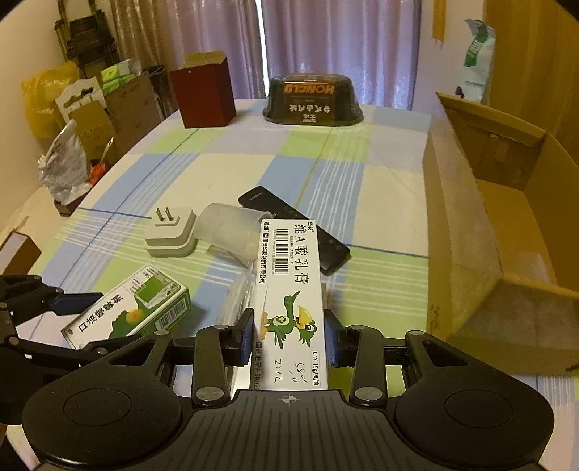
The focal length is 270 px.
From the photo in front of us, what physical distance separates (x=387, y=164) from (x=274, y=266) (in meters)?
0.329

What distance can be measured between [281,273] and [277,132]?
0.409m

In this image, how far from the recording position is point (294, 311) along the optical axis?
132 millimetres

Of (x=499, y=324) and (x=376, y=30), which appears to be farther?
(x=376, y=30)

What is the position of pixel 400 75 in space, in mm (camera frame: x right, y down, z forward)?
(571, -900, 1092)

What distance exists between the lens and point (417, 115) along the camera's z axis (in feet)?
1.741

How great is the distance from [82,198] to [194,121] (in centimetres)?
67.3

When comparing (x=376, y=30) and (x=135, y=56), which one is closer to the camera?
(x=376, y=30)

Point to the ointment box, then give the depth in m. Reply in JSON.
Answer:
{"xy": [290, 290], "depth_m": 0.139}

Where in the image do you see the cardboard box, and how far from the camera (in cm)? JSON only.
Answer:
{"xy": [507, 225], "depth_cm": 29.6}

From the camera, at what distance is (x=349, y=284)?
0.856ft

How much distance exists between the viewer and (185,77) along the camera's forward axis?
0.433 m

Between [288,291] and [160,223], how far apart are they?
0.224 m

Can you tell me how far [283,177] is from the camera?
0.384m

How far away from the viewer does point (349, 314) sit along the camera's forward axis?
24.0 cm

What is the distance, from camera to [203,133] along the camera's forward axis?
508 mm

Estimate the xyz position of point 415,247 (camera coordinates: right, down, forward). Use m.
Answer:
(0.142, -0.003, 0.284)

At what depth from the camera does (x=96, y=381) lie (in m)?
0.051

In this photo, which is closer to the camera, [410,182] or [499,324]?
[499,324]
